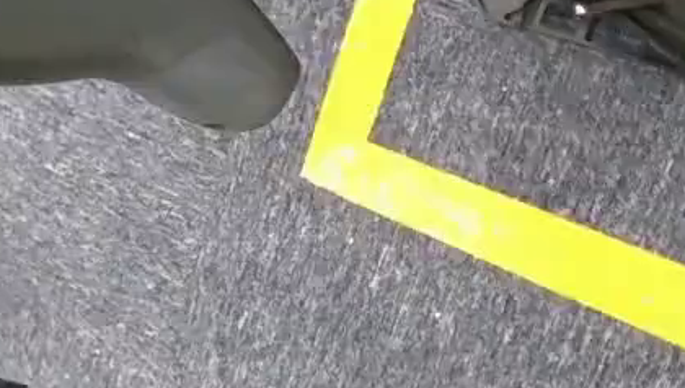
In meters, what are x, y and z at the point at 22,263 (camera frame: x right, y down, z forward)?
(-0.459, 0.098, 0.978)

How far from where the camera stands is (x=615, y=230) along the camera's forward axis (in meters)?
0.623

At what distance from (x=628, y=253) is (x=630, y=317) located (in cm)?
5.5

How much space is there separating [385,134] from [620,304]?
272 millimetres

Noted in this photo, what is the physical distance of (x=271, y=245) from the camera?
2.582 feet

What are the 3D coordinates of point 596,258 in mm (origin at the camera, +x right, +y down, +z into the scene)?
(222, 58, 631)

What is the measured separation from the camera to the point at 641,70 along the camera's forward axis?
0.614 metres

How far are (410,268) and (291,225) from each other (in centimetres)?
14.5

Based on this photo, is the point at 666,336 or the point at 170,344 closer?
the point at 666,336

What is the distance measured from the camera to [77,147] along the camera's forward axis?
36.38 inches

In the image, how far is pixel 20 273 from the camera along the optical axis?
981mm

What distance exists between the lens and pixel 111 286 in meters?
0.901

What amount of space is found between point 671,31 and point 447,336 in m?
0.328

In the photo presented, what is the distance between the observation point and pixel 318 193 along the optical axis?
758 millimetres

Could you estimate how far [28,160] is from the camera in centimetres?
96.9

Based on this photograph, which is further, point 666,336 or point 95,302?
point 95,302

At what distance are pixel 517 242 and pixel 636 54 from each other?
0.186m

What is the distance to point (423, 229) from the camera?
704 mm

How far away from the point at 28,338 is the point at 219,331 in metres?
0.346

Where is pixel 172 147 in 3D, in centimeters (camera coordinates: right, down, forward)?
(-20.6, -5.5, 85.1)

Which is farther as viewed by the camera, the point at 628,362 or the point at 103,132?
the point at 103,132
